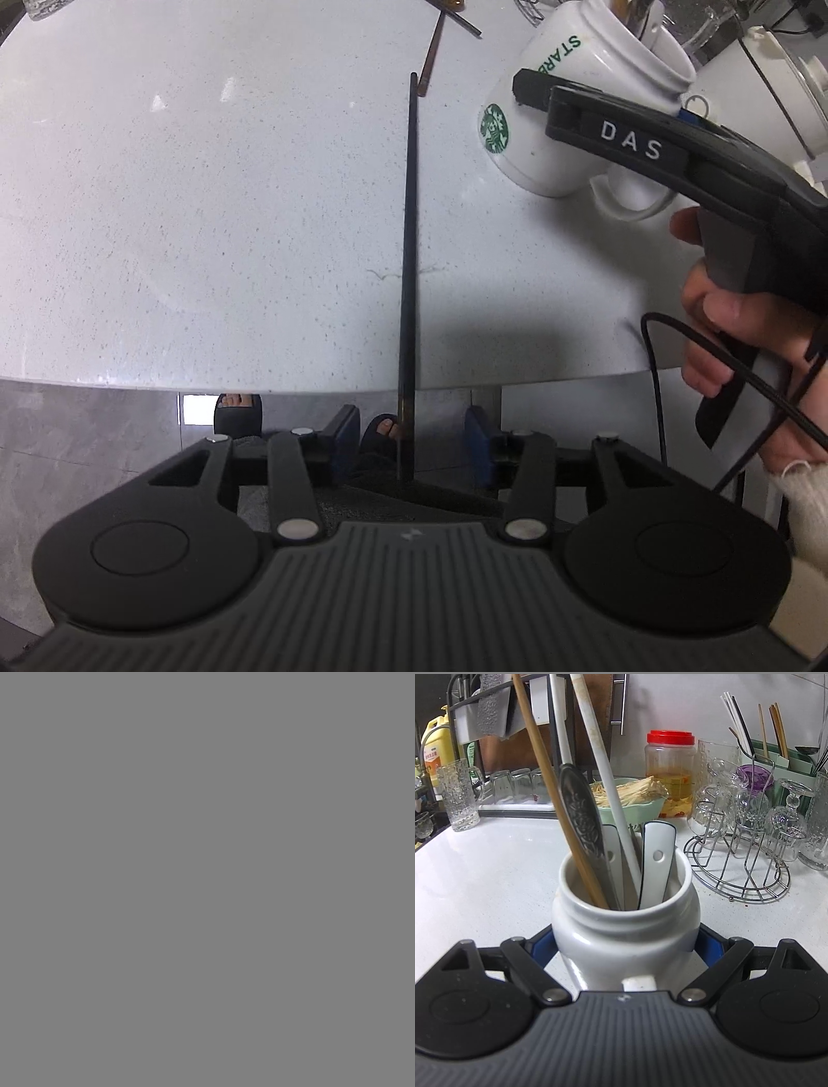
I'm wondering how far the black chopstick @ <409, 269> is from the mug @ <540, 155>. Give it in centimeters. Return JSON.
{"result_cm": 9.9}
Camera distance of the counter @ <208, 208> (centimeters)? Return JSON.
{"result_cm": 17.1}
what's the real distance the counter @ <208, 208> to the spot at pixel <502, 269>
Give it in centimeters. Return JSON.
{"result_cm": 16.2}
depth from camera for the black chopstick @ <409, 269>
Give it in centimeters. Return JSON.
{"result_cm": 19.3}
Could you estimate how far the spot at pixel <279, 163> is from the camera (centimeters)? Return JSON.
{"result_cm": 18.6}
